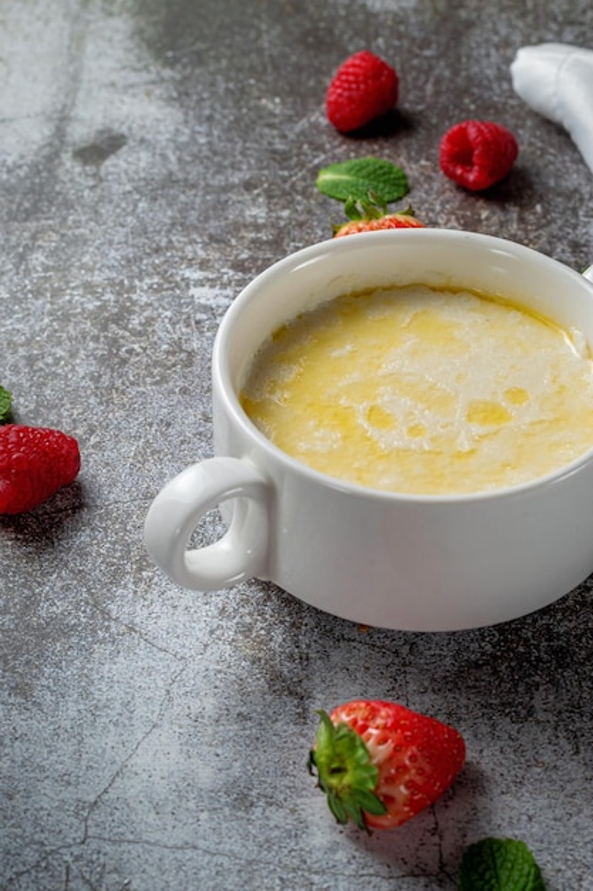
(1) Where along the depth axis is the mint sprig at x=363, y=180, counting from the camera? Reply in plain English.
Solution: The depth of the mint sprig at x=363, y=180 is 696 mm.
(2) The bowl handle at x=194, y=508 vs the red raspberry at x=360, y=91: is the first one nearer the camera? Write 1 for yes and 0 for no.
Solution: 1
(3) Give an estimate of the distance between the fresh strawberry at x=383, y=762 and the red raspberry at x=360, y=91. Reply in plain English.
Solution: Straight-line distance, the fresh strawberry at x=383, y=762 to the red raspberry at x=360, y=91: 321 mm.
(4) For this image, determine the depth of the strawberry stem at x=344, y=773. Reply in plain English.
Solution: From where the picture was taken, the strawberry stem at x=344, y=773 is about 475 mm away.
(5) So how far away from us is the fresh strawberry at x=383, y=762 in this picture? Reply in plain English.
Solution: From where the picture was taken, the fresh strawberry at x=383, y=762 is about 475 mm away.
